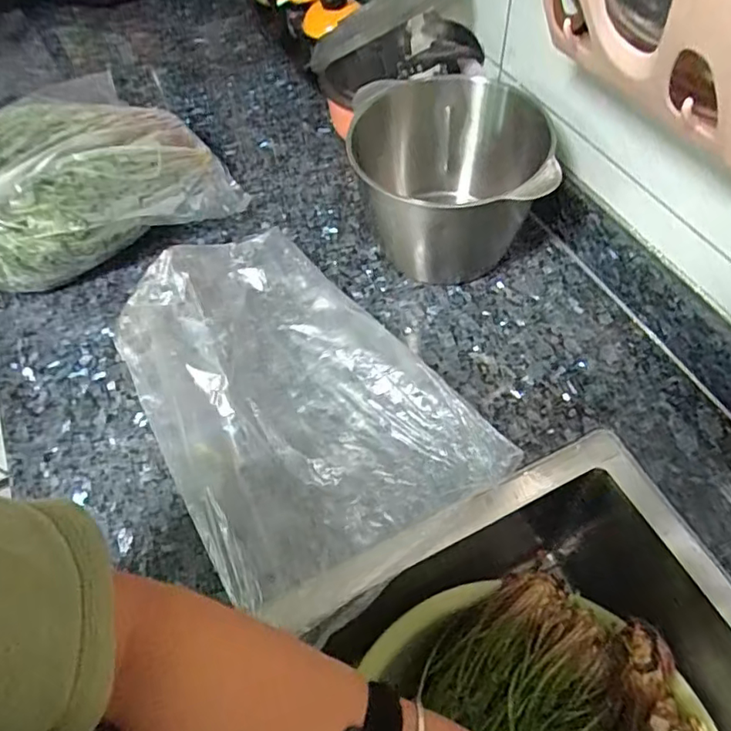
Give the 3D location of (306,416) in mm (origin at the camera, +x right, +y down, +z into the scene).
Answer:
(-54, 47, 514)

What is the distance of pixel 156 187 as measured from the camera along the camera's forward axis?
0.618 metres

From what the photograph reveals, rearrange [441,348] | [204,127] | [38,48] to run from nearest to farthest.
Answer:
[441,348]
[204,127]
[38,48]

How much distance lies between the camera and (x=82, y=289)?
61.7 cm

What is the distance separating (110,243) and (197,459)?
26.9cm

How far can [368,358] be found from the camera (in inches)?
19.89

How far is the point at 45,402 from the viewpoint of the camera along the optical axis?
0.548 m

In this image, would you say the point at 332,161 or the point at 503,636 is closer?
the point at 503,636

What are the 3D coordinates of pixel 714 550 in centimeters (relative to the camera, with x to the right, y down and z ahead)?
(26.9, 14.3, 43.0)

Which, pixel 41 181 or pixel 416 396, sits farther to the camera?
pixel 41 181

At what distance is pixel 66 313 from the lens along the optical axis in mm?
609

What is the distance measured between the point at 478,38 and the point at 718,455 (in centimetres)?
48.6

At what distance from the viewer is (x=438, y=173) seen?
638 mm

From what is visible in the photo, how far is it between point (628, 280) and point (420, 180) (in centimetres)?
25.2

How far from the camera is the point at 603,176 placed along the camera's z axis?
1.812ft

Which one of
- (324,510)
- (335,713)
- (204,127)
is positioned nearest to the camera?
(335,713)

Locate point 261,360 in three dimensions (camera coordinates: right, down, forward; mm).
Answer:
(-100, -5, 539)

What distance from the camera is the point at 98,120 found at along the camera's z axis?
2.070ft

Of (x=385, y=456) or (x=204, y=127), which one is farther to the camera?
(x=204, y=127)

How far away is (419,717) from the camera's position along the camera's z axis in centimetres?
29.5

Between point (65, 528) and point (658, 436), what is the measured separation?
1.487ft

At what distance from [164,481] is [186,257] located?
0.208 metres

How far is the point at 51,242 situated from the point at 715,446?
64.9 cm
